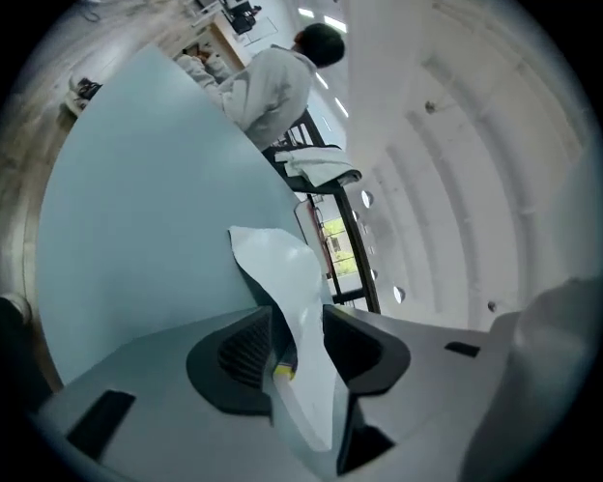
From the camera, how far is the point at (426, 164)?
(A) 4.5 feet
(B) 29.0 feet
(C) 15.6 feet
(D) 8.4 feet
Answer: (D)
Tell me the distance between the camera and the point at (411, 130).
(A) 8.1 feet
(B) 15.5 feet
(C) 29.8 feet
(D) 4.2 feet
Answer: (A)
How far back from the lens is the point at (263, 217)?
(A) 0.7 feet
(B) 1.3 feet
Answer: (A)
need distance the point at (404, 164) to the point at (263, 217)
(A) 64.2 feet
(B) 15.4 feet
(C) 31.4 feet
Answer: (B)
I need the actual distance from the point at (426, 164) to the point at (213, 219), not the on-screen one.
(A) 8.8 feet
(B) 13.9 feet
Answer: (B)
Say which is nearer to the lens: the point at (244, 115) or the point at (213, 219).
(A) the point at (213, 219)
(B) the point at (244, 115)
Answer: (A)
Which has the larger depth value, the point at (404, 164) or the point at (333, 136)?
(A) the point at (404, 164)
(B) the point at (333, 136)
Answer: (B)
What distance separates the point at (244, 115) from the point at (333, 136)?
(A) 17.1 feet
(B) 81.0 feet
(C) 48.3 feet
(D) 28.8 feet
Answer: (A)
